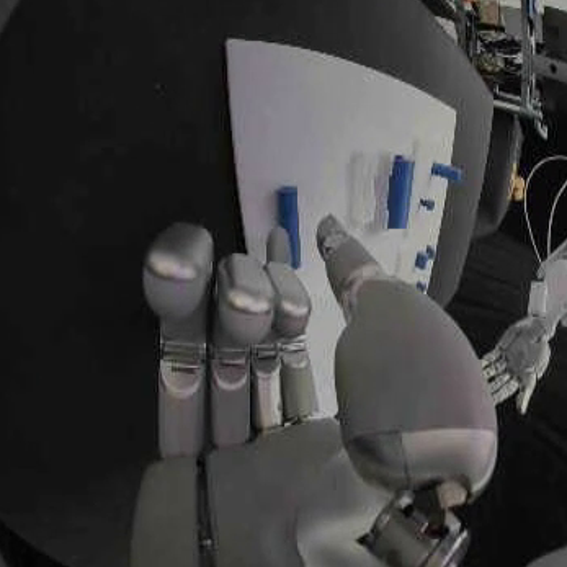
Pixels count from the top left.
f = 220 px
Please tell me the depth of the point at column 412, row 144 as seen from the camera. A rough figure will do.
The camera is 0.22 m from the point at column 412, row 144.

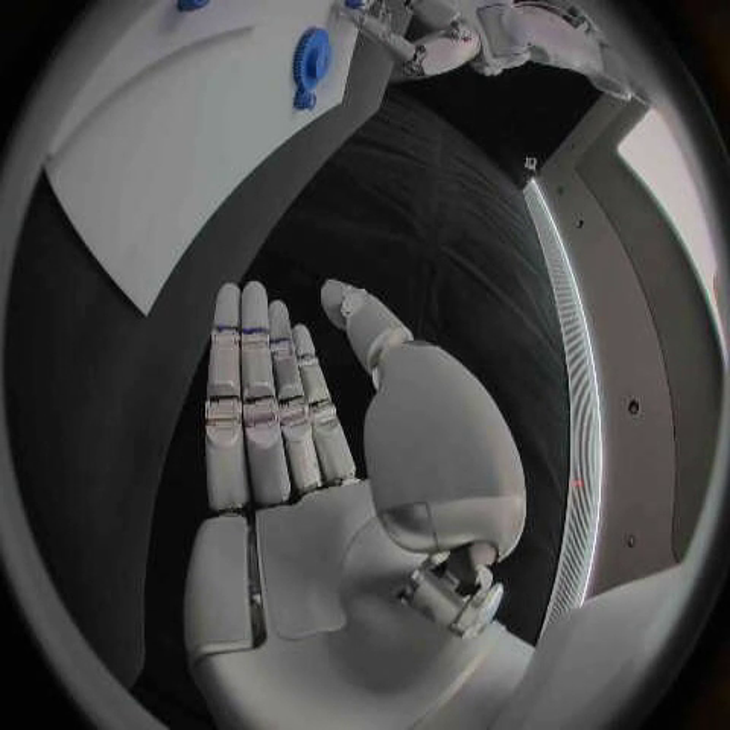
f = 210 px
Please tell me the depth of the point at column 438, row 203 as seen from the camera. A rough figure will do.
The camera is 1.05 m from the point at column 438, row 203.

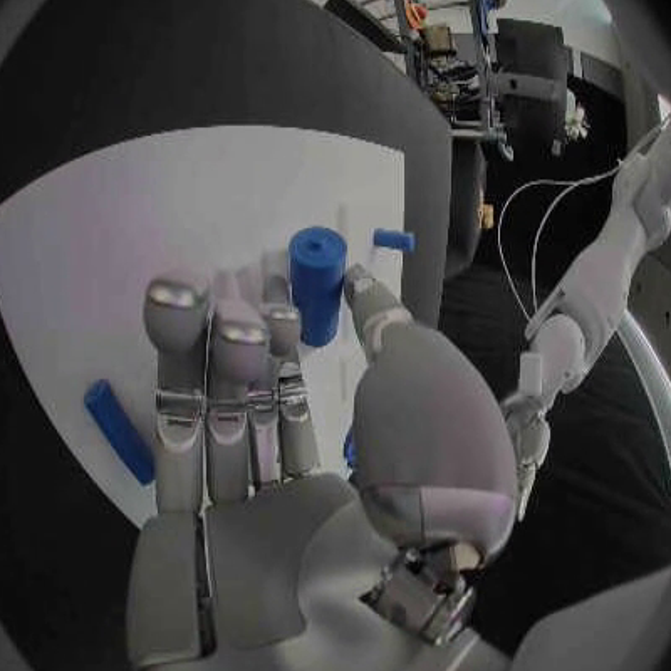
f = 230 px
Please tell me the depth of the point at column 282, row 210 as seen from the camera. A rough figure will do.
The camera is 0.14 m from the point at column 282, row 210.

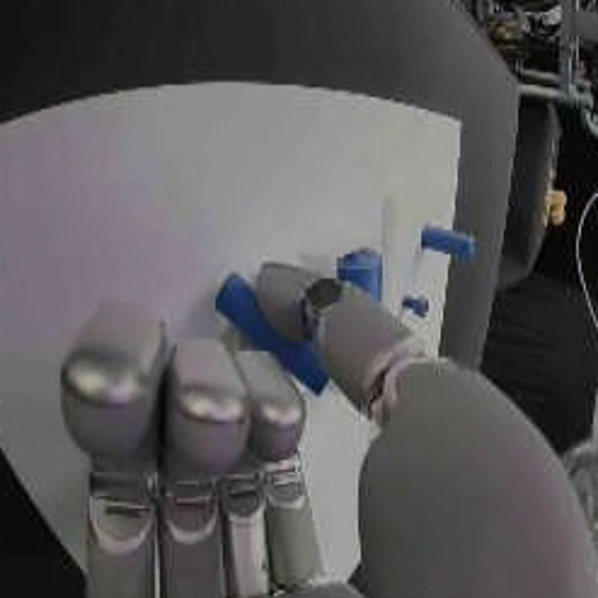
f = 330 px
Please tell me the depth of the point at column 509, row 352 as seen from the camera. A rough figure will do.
The camera is 1.56 m from the point at column 509, row 352.

